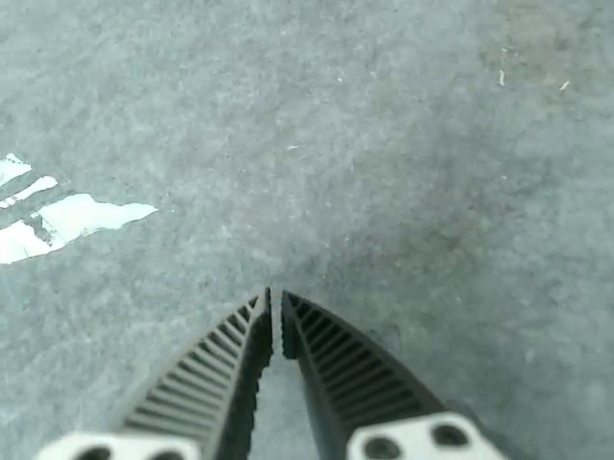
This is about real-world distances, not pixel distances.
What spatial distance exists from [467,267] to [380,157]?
52 mm

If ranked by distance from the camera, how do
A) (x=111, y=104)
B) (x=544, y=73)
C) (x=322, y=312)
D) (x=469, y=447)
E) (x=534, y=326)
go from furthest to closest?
1. (x=111, y=104)
2. (x=544, y=73)
3. (x=534, y=326)
4. (x=322, y=312)
5. (x=469, y=447)

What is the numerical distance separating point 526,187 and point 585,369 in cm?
6.2

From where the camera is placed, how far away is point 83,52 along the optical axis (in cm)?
20.4

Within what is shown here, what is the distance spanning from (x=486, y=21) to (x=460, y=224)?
85mm

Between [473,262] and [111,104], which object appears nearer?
[473,262]

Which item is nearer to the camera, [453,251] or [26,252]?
[453,251]

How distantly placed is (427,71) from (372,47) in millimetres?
25

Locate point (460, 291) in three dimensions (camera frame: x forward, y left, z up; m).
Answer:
(0.148, -0.053, -0.021)

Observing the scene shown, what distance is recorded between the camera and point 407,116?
16.8 centimetres

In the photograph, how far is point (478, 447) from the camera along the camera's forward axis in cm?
7.0

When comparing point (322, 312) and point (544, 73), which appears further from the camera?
point (544, 73)

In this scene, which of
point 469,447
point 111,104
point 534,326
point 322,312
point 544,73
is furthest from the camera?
point 111,104

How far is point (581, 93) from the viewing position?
0.521ft

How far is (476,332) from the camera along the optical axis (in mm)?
144

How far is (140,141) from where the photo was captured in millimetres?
185

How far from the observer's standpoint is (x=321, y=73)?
17.9 cm

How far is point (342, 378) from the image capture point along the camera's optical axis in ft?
0.304

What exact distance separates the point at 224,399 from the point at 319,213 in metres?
0.090

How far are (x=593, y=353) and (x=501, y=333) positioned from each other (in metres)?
0.028

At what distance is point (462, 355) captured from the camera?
0.143 meters

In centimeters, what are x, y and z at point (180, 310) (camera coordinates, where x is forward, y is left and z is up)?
(16.3, 4.7, -3.0)

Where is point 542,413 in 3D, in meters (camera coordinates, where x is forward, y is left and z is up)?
(0.135, -0.074, -0.057)
